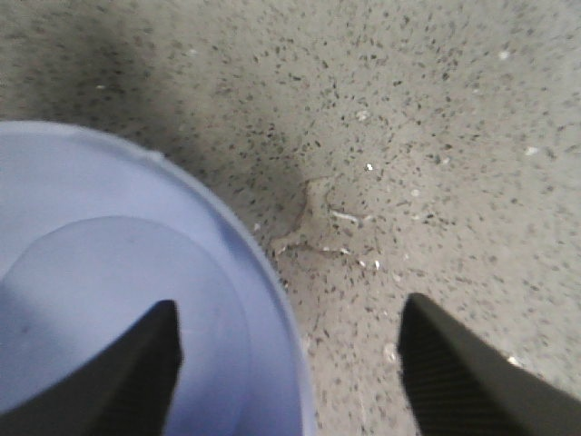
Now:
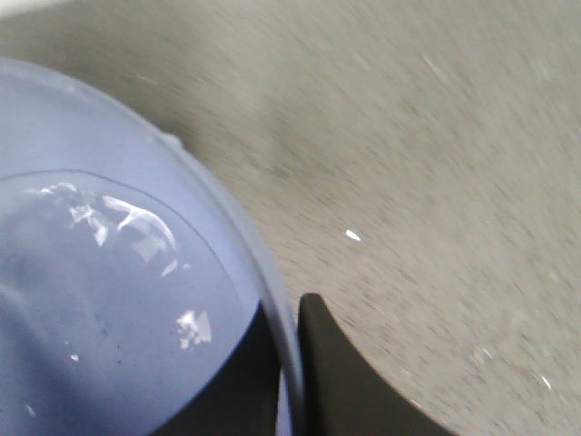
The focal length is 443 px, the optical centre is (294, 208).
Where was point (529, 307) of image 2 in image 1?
[337, 167]
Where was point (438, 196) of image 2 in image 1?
[187, 35]
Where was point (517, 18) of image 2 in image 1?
out of view
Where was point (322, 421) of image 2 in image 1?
on the gripper
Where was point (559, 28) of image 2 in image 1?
out of view
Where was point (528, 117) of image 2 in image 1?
out of view
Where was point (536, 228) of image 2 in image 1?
[330, 51]
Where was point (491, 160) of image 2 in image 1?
out of view
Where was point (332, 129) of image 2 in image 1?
out of view
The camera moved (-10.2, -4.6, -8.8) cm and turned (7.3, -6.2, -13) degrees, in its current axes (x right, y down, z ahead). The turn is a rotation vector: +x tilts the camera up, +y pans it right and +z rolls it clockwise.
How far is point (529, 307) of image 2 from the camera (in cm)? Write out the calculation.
In image 1: (337, 167)
Lens distortion: small
With the camera's turn undone = (337, 167) rotated by (-7.3, 6.2, 13) degrees = (387, 239)
Disparity in x = 387 − 529 = -142 px
Pixels from centre = 387 − 294 = 93 px
Depth = (focal length × move right − pixels from centre × move ahead) / disparity = (443 × (-10.2) − 93 × (-8.8)) / (-142) = (-4518.6 − (-818.4)) / (-142) = -3700.2 / (-142) = 26.1 cm
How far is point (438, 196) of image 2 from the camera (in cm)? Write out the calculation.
In image 1: (187, 35)
Lens distortion: small
With the camera's turn undone = (187, 35) rotated by (-7.3, 6.2, 13) degrees = (273, 86)
Disparity in x = 273 − 438 = -165 px
Pixels from centre = 273 − 294 = -21 px
Depth = (focal length × move right − pixels from centre × move ahead) / disparity = (443 × (-10.2) − (-21) × (-8.8)) / (-165) = (-4518.6 − 184.8) / (-165) = -4703.4 / (-165) = 28.5 cm
